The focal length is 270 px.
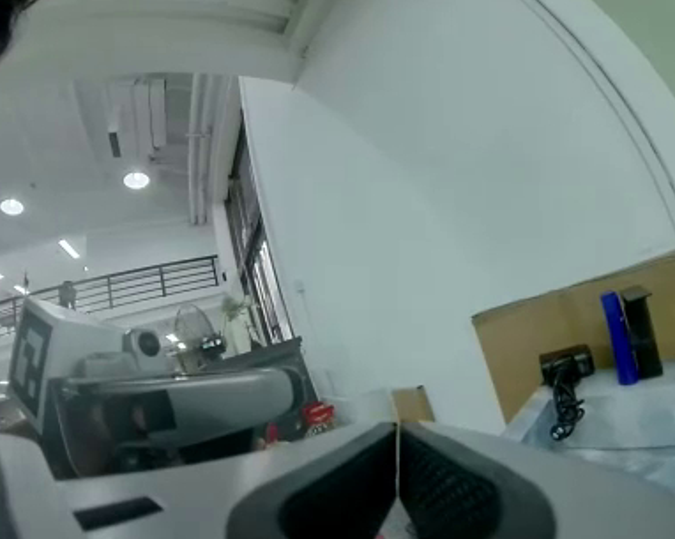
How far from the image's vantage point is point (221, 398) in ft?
0.369

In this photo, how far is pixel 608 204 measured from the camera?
0.375m

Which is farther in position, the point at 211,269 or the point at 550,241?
the point at 211,269

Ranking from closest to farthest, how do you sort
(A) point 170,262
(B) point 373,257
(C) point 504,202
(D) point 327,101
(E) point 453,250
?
(C) point 504,202, (E) point 453,250, (B) point 373,257, (D) point 327,101, (A) point 170,262

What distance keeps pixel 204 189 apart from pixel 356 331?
5.401 metres

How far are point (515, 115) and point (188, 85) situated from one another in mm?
5088

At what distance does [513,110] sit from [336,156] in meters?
0.870

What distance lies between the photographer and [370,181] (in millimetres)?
1080

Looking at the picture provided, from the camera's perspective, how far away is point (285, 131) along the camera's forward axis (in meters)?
1.804

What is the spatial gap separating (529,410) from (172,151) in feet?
20.195

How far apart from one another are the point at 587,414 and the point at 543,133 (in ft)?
2.073

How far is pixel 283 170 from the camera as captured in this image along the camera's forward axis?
6.248 ft

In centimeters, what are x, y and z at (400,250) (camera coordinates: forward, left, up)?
(97.5, -23.0, 7.5)

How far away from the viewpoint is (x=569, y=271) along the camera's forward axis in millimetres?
465

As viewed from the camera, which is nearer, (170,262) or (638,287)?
(638,287)

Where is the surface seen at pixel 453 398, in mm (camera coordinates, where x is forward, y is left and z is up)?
(830, -402, -467)

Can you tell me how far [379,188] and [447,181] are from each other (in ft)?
1.099

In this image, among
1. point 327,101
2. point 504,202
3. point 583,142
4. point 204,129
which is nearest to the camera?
point 583,142

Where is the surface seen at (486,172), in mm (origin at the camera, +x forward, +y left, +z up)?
(631, -391, 274)

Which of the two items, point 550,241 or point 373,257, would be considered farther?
point 373,257

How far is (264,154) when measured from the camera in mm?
2274

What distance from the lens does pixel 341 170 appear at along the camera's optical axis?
4.118ft

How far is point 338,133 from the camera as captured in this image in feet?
4.067
